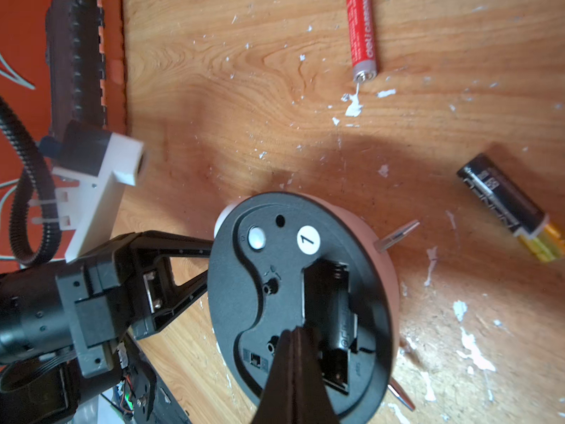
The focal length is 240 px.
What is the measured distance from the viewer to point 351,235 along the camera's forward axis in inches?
4.02

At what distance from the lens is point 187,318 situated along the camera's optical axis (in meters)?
0.289

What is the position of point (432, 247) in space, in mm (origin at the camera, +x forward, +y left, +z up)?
(127, -83, -18)

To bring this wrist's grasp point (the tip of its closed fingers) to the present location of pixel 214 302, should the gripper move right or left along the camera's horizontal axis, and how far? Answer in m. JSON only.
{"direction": "left", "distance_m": 0.049}

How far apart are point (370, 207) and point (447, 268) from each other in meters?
0.051

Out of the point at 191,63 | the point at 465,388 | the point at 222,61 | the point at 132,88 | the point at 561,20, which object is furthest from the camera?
the point at 132,88

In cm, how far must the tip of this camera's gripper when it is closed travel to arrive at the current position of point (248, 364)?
6.5

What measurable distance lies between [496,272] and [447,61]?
10.3cm

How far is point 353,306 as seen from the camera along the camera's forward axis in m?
0.104

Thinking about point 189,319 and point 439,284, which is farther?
point 189,319

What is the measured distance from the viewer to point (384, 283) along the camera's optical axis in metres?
0.100

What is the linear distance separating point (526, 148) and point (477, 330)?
0.085 m

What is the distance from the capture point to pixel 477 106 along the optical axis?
0.111 meters

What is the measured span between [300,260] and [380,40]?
13.1 cm

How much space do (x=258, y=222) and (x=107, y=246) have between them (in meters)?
0.112

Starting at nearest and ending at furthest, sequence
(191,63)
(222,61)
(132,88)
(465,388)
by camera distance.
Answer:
(465,388)
(222,61)
(191,63)
(132,88)

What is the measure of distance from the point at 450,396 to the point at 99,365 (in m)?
0.200

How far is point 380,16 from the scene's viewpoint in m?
0.138

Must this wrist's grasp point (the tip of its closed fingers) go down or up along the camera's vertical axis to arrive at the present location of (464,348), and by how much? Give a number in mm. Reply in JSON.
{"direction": "down", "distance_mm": 18}

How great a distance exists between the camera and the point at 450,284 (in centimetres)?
12.2

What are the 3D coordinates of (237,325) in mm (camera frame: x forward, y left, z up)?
(143, 26, -62)

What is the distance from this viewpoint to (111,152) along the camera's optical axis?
0.167 meters

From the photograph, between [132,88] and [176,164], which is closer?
[176,164]

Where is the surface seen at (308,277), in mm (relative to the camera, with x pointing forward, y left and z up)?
(111, -13, -28)

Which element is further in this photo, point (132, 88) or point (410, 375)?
point (132, 88)

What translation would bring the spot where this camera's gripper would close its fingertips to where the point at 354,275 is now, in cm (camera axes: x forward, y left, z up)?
(0.7, -2.6, 2.3)

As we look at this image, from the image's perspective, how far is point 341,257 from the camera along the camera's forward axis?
0.106 meters
